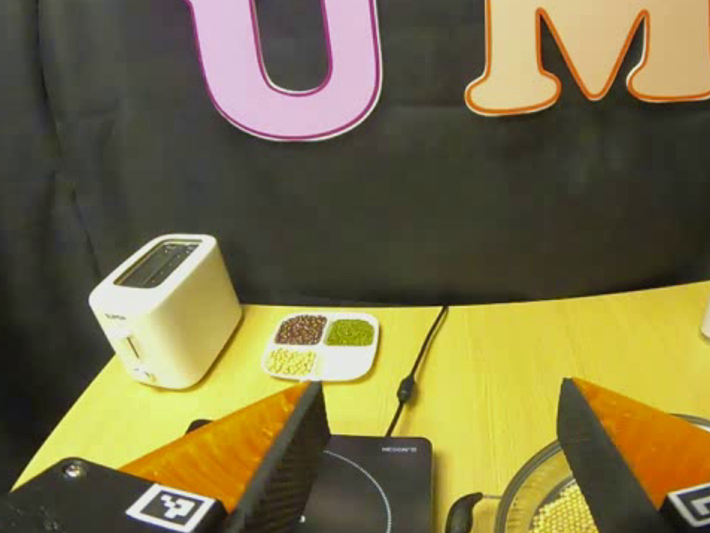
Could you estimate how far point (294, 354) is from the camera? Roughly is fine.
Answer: 655 millimeters
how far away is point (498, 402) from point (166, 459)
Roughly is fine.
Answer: 501 millimeters
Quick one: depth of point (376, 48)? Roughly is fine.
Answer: 506 millimeters
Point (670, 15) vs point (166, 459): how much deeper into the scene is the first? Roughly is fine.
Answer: 282 millimeters
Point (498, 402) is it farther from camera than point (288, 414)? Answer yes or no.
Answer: Yes
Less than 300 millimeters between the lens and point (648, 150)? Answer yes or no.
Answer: No
